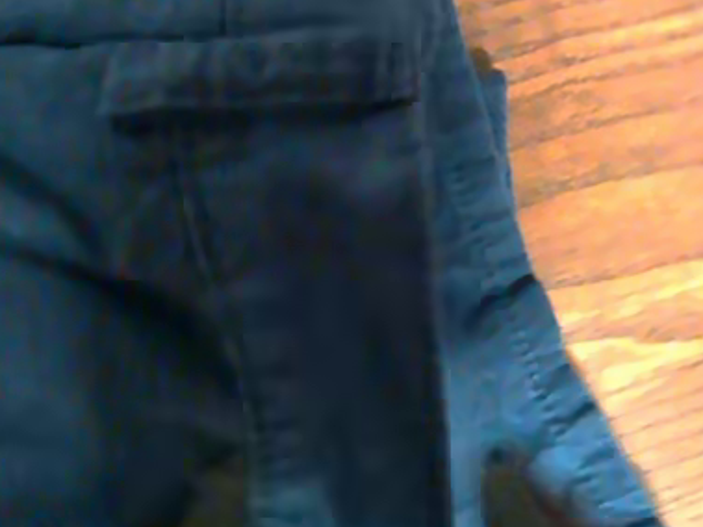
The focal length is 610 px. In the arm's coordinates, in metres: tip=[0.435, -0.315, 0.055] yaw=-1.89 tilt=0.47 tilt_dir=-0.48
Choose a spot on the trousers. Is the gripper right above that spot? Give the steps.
Trousers: pixel (140, 258)
Spot straight below the gripper: (344, 392)
Gap right in the picture ≈ -0.052 m
Gap up in the picture ≈ 0.033 m
Picture right, in the arm's axes = (cos(yaw), sin(yaw)) = (cos(-1.89), sin(-1.89)) = (-0.314, -0.949)
Picture up, in the arm's axes = (-sin(yaw), cos(yaw)) = (0.949, -0.314)
Move = gap right × picture right + gap up × picture up = -0.052 × (-0.314, -0.949) + 0.033 × (0.949, -0.314) = (0.048, 0.039) m
New position = tip + move = (0.435, -0.315) + (0.048, 0.039) = (0.483, -0.276) m
Distance to move = √(0.048² + 0.039²) = 0.062 m
Lined up (within 0.02 m)? 0.062 ≥ 0.02, so no
